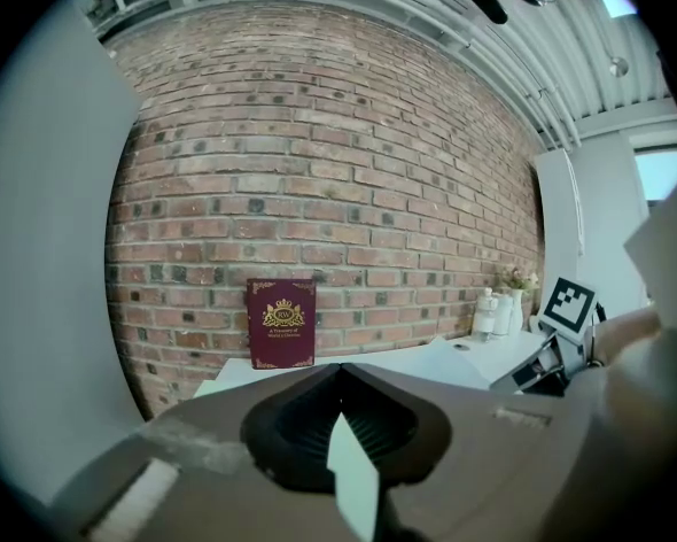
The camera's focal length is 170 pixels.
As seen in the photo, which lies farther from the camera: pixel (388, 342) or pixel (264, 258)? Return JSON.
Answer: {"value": "pixel (388, 342)"}
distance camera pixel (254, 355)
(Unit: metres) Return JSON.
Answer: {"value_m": 0.359}
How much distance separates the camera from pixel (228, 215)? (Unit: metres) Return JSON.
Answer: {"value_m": 0.375}
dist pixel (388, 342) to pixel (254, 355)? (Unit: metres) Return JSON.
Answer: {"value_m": 0.390}
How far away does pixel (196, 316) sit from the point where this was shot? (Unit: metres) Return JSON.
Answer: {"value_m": 0.364}
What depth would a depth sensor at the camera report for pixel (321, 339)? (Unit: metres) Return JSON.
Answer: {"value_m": 0.456}
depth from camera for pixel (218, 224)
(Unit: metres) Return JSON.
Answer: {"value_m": 0.369}
